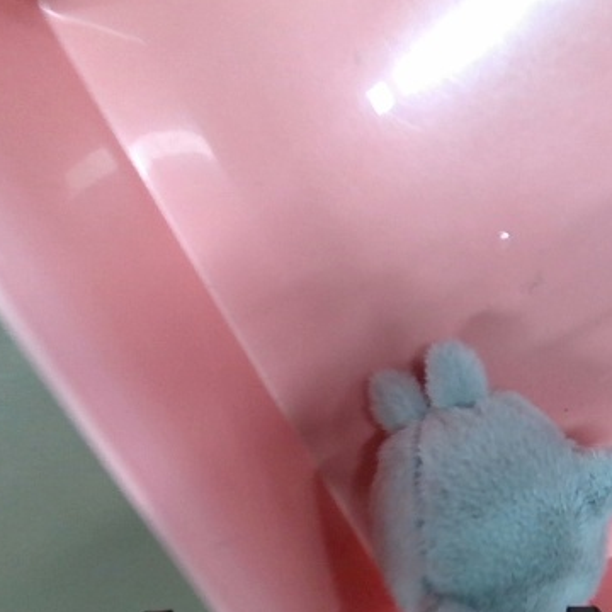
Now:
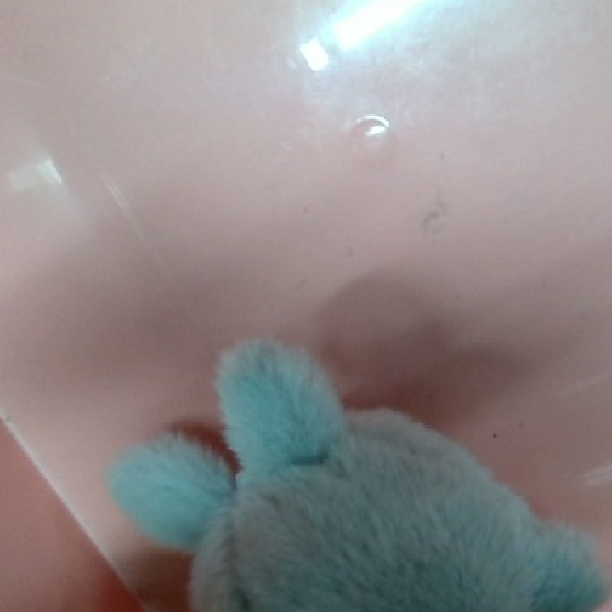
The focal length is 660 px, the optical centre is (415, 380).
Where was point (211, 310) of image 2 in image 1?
[406, 335]
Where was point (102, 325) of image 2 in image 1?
[343, 343]
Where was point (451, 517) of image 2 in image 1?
[549, 447]
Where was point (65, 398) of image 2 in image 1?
[316, 385]
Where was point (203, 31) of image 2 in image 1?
[414, 188]
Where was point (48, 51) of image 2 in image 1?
[330, 198]
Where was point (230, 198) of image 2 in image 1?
[422, 274]
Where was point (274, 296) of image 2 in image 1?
[442, 327]
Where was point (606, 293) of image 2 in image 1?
out of view
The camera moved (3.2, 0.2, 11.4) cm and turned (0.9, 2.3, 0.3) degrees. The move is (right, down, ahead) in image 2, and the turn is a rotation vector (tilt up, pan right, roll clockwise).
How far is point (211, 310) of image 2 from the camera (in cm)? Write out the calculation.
Same point in image 1: (406, 335)
Lens distortion: small
Without the rotation = (406, 335) rotated by (-0.9, -2.3, -0.3) degrees = (379, 345)
Shift in x = 379 - 211 = 168 px
Pixels from centre = 379 - 415 = -36 px
Depth = (focal length * move right - pixels from centre * move ahead) / shift = (660 * 3.2 - (-36) * 11.4) / 168 = (2112 - (-410.4)) / 168 = 2522.4 / 168 = 15.0 cm
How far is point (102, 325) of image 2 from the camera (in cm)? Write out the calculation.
Same point in image 1: (343, 343)
Lens distortion: small
Without the rotation = (343, 343) rotated by (-0.9, -2.3, -0.3) degrees = (316, 354)
Shift in x = 316 - 102 = 214 px
Pixels from centre = 316 - 415 = -99 px
Depth = (focal length * move right - pixels from centre * move ahead) / shift = (660 * 3.2 - (-99) * 11.4) / 214 = (2112 - (-1128.6)) / 214 = 3240.6 / 214 = 15.1 cm
